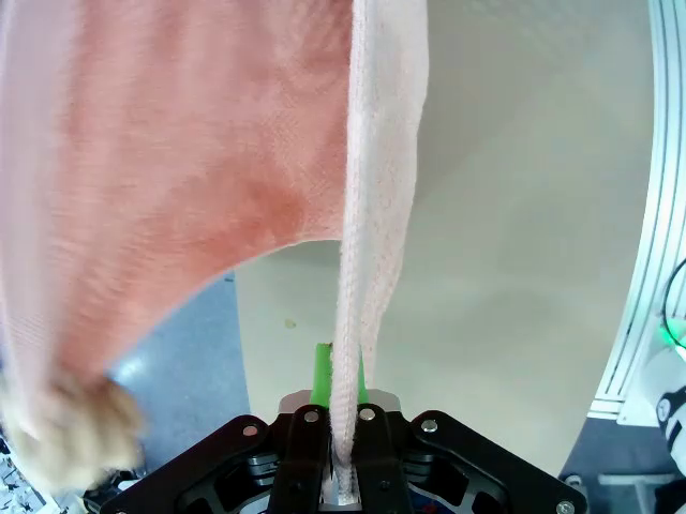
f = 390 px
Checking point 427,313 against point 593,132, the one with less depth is point 593,132.
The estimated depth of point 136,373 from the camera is 94.0 inches.
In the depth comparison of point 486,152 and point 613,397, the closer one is point 486,152.
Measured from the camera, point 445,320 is 20.7 inches away.
